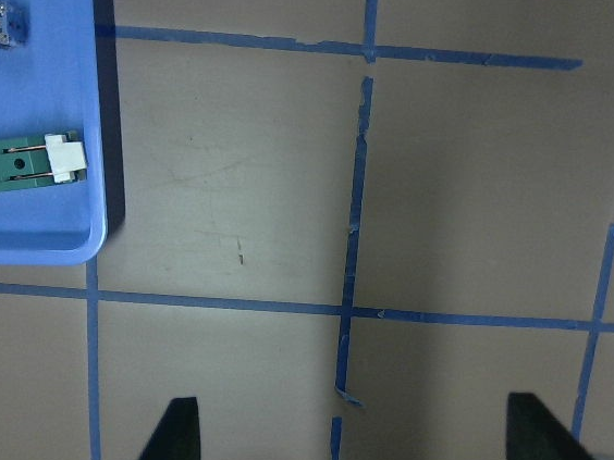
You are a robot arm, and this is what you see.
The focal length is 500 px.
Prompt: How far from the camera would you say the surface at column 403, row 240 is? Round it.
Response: 46cm

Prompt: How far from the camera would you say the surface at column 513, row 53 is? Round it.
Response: 42cm

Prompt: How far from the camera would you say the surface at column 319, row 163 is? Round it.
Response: 45cm

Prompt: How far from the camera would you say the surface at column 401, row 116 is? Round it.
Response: 44cm

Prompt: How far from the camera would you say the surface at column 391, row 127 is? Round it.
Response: 44cm

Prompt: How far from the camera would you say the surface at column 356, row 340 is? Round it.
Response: 48cm

